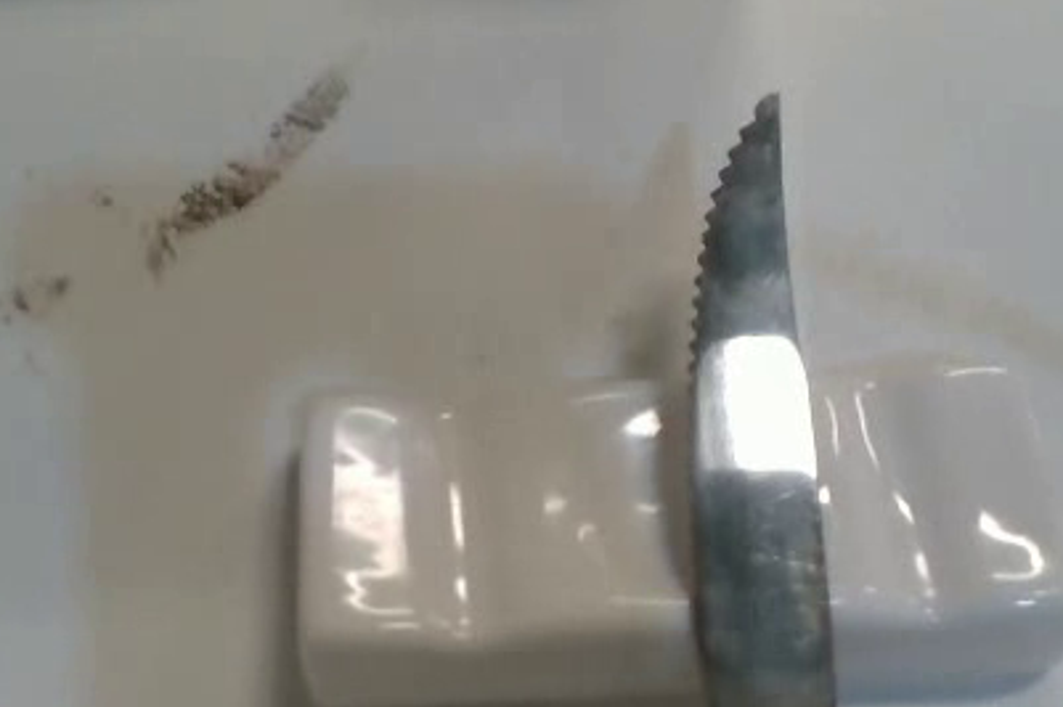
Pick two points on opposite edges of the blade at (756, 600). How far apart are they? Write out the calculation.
Physical size ≈ 1.7 cm
Opposite edges: (695, 605), (827, 596)
Size in pixels = √((827 − 695)² + (605 − 596)²) = 132 px
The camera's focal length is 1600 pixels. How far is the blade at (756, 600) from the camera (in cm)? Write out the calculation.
Depth = focal length × physical size / size in pixels = 1600 × 1.7 / 132 = 20.6 cm
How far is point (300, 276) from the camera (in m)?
0.249
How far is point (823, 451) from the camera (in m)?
0.220
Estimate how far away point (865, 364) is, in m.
0.232
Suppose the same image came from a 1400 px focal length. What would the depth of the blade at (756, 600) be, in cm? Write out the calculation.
Depth = focal length × physical size / size in pixels = 1400 × 1.7 / 132 = 18.0 cm
